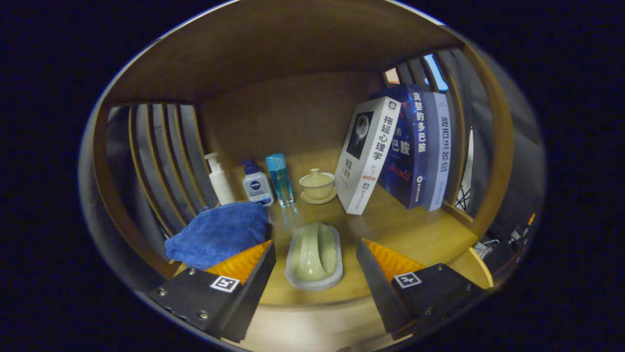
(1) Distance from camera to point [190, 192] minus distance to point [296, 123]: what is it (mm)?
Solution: -94 mm.
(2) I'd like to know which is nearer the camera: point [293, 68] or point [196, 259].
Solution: Point [196, 259].
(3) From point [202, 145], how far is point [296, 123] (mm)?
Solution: 263 mm.
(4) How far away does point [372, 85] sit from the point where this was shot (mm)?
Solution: 338 mm.
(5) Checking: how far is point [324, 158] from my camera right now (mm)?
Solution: 409 mm.
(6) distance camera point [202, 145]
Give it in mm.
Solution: 343 mm.
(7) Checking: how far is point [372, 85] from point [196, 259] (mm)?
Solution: 564 mm.
